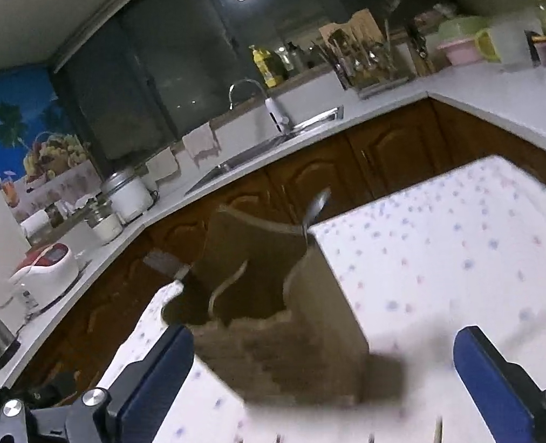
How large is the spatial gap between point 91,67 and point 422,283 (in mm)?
2671

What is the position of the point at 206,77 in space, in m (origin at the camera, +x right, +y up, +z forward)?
(-0.450, 0.919, 1.963)

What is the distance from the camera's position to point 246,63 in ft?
6.15

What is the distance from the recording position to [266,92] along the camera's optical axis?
1.57 m

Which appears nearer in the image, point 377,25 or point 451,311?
point 451,311

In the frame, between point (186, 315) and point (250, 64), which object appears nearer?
point (186, 315)

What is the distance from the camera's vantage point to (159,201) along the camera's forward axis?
1851 millimetres

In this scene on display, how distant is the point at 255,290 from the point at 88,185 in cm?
226.4

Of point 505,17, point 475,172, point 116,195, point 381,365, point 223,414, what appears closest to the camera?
point 381,365

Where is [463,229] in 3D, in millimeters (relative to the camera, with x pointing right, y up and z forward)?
(231, -9, 358)

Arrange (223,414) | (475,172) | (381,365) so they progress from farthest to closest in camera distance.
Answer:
(475,172) > (223,414) > (381,365)

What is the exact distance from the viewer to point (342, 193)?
124.7 cm

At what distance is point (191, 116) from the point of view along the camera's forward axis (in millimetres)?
2068

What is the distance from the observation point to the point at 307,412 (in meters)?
0.26

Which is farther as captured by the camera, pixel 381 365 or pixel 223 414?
pixel 223 414

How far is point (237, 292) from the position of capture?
0.26 m

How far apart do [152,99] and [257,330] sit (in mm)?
2241

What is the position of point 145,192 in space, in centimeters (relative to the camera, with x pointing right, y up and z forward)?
(-74.8, 16.9, 183.8)

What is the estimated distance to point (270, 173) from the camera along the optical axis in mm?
1285

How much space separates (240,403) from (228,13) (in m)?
2.13

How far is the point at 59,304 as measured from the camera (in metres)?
1.05

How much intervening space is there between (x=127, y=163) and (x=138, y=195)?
2.208 ft

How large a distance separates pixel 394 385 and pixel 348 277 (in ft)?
0.60
